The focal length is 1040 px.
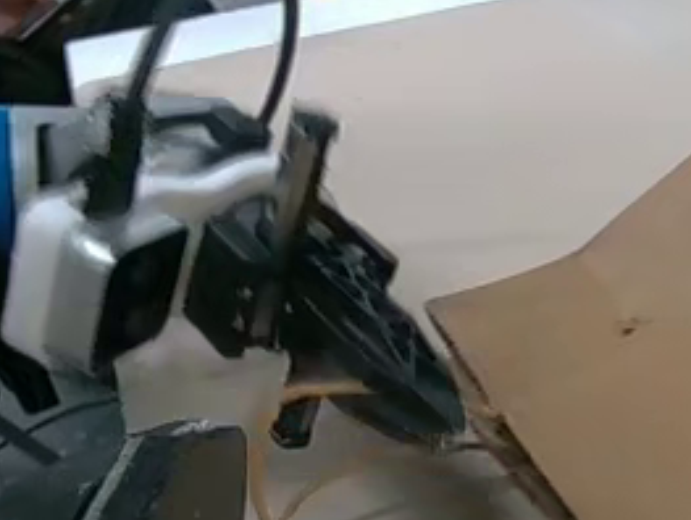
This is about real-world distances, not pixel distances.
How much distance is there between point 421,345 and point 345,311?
2.5cm

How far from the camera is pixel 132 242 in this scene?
0.28m

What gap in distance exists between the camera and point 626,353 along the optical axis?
1.130 ft

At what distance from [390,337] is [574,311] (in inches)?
3.70

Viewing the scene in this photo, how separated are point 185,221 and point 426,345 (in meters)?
0.08

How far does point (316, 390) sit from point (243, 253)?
0.05 metres

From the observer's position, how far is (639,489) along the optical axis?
11.70 inches

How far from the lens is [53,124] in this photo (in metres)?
0.39

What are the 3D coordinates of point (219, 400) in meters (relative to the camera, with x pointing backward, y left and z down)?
(-0.412, 0.048, 0.056)

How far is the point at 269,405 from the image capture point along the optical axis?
1.339 ft

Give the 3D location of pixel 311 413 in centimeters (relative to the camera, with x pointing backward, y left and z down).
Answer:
(-34.2, 1.0, 5.1)

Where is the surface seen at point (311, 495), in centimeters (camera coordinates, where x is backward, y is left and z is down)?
(-36.1, 1.1, 8.3)

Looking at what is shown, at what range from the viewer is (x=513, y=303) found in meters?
0.38

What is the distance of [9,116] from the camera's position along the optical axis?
0.40 meters

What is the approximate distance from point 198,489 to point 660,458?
248mm

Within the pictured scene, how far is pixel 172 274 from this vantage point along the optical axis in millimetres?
298

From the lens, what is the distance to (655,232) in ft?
1.23
